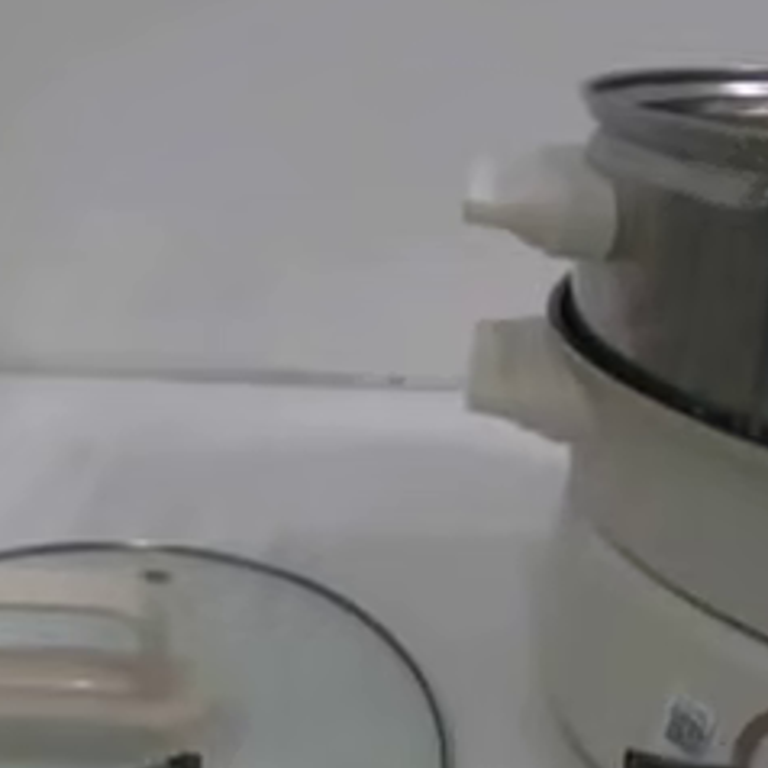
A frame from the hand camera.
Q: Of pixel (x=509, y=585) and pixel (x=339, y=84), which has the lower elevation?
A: pixel (x=509, y=585)
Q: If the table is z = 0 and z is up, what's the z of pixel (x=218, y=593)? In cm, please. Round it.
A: approximately 0 centimetres
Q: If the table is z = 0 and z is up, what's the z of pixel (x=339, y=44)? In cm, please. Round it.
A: approximately 21 centimetres
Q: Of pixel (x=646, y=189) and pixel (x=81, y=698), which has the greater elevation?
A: pixel (x=646, y=189)
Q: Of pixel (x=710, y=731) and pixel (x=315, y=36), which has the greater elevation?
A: pixel (x=315, y=36)
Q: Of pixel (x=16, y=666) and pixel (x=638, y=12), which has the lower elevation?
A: pixel (x=16, y=666)
